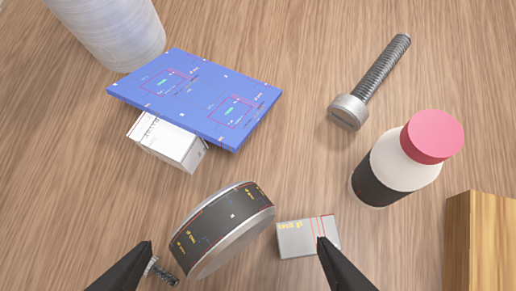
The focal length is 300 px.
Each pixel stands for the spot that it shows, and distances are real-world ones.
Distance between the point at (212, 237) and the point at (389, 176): 124 millimeters
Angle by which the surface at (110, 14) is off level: 89 deg
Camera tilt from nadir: 22 deg
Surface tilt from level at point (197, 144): 90 deg
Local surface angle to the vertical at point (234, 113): 65 deg
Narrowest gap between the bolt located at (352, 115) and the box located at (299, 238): 94 millimeters
